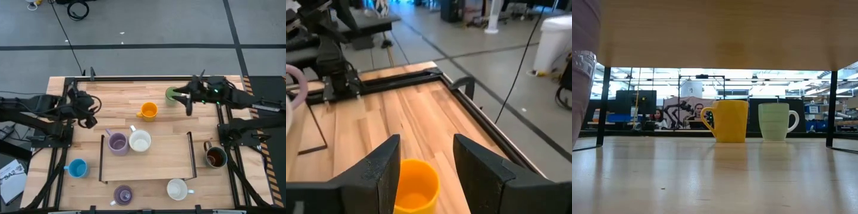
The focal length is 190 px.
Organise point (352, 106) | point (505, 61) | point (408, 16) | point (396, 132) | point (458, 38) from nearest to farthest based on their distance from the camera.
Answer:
point (396, 132), point (352, 106), point (505, 61), point (458, 38), point (408, 16)

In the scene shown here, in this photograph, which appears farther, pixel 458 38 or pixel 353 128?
pixel 458 38

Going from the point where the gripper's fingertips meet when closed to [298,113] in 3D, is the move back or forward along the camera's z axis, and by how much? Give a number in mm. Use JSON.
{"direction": "forward", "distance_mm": 241}

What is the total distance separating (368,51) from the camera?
337.6 centimetres

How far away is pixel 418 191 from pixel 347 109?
38.8cm

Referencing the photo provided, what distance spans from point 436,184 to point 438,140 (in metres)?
0.210

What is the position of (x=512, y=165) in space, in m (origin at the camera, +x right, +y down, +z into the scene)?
(0.029, 0.021, 0.071)

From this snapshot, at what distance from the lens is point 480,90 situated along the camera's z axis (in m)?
2.447

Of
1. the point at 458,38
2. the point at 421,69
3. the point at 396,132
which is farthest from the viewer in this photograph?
the point at 458,38

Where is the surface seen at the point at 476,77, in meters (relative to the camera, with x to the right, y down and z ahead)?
(0.642, -0.392, 2.702)

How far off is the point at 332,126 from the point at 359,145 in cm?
12.7

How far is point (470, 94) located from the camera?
2.271ft

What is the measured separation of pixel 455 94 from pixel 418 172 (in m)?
0.381

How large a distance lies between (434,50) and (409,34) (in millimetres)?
1143

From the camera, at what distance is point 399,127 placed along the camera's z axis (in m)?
0.545

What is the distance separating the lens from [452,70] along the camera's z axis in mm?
2892

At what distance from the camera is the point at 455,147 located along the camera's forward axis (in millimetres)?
102

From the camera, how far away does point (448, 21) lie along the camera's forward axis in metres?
5.015

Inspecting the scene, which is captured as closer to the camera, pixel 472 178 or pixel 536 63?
pixel 472 178

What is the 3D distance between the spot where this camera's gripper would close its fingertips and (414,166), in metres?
0.239

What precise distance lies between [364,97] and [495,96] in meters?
1.961

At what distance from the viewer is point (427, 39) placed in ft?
13.282

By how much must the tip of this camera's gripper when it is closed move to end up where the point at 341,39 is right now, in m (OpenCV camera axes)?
(-0.186, -0.162, 0.282)

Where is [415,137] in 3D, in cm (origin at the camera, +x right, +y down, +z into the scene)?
(-3.9, 8.2, 51.6)

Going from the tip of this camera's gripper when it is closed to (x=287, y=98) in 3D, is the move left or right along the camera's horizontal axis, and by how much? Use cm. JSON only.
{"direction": "left", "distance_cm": 19.8}

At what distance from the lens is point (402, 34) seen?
14.275 ft

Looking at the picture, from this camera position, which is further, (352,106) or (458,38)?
(458,38)
